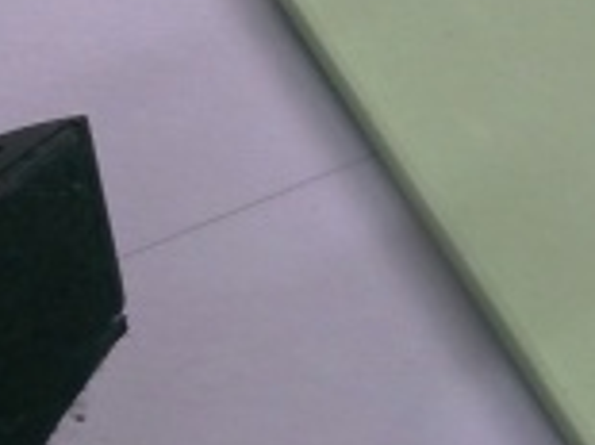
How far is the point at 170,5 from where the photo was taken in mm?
223

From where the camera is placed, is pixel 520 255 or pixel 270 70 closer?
pixel 520 255

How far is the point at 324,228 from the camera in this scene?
7.78 inches

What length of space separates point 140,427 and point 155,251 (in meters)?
0.039

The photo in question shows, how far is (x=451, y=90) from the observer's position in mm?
215

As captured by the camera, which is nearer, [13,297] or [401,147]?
[13,297]

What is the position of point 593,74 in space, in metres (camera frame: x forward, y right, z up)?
(0.221, 0.082, 0.041)

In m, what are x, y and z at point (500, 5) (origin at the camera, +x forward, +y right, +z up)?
(0.229, 0.057, 0.061)

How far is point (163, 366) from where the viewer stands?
181 millimetres

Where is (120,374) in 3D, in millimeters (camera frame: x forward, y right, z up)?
(179, -35, -31)

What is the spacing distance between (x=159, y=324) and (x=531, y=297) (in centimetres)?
8.3

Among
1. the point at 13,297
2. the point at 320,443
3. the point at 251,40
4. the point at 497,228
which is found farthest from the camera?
the point at 251,40

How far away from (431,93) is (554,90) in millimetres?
35

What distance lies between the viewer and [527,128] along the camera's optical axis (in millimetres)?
211

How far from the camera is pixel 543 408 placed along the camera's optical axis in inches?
7.11

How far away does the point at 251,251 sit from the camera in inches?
7.63

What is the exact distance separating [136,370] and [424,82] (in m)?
0.099

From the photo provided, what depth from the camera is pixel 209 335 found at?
18.4 centimetres

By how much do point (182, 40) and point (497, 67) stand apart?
3.20 inches

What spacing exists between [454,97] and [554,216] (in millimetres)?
41

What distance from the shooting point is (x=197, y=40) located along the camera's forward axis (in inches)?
8.62

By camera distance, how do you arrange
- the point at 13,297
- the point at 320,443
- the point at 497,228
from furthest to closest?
1. the point at 497,228
2. the point at 320,443
3. the point at 13,297

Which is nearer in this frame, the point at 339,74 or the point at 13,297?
the point at 13,297
